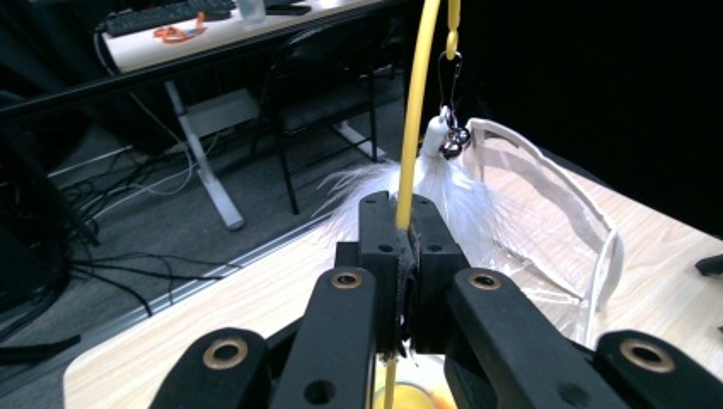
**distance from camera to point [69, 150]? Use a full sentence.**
Point [69, 150] appears at a camera distance of 72.0 inches.

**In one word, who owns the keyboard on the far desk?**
Unknown

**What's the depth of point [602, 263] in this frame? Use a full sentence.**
The camera sees point [602, 263] at a depth of 11.2 inches.

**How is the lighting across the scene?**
Bright tabletop, dark background

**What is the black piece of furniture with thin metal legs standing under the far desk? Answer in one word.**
Chair

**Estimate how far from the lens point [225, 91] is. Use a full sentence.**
The z-distance from the camera to point [225, 91] is 69.8 inches.

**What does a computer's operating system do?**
It manages the computer's hardware and lets other programs run on it.

